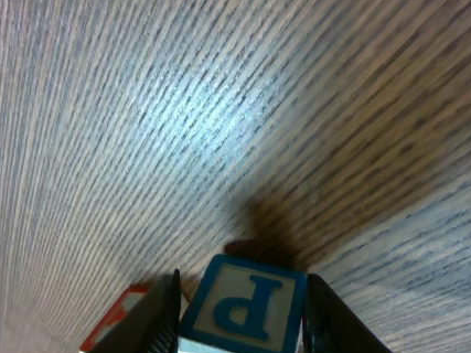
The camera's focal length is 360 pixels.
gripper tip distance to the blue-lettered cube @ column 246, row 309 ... 0.5 centimeters
